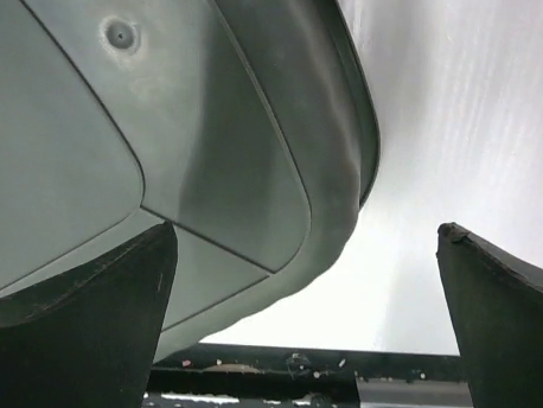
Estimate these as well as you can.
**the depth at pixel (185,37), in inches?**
5.2 in

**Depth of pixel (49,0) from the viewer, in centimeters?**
13.0 cm

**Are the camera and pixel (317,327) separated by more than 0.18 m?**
yep

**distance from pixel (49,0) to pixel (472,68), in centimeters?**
15.8 cm

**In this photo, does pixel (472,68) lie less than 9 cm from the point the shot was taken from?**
nope

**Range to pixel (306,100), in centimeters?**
14.0 cm

